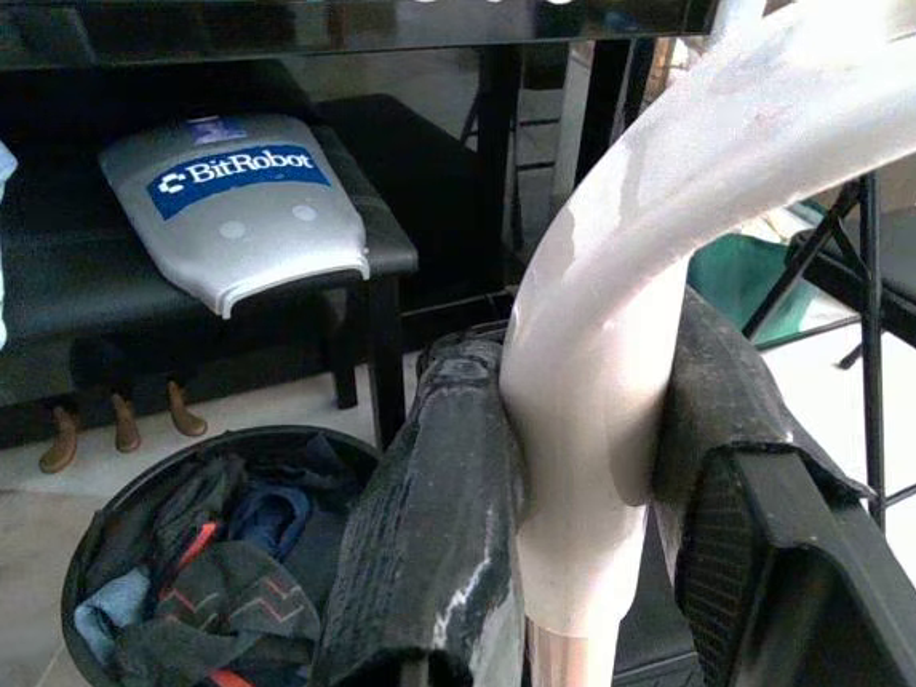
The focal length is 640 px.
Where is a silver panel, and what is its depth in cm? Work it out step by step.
Location: (240, 200)
Opposite edges: (141, 239), (341, 180)
Span in the image = √((341 - 141)² + (239 - 180)²) = 209 px
Physical span ≈ 17.1 cm
Distance from the camera = focal length × physical span / span in the image = 640 × 17.1 / 209 = 52.4 cm
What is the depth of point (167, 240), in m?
0.50
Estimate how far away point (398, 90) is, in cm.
84.6
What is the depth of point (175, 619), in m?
0.49
